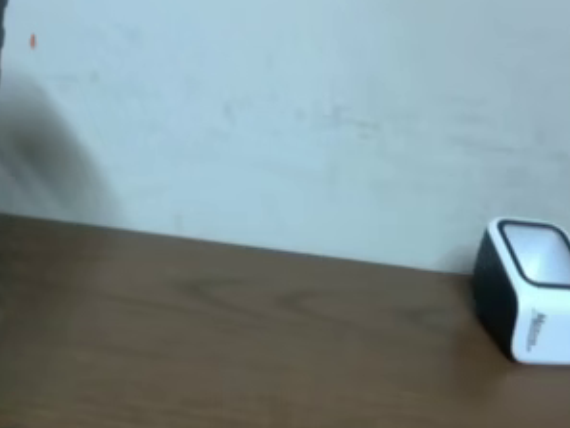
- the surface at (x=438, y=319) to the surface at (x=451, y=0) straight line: 29 cm
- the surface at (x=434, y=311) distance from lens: 58 cm
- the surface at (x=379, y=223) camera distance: 64 cm
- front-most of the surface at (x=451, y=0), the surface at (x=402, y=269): the surface at (x=451, y=0)
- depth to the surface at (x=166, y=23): 57 cm
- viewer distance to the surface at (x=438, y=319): 56 cm
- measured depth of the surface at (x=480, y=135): 60 cm
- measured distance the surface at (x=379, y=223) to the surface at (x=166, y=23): 28 cm
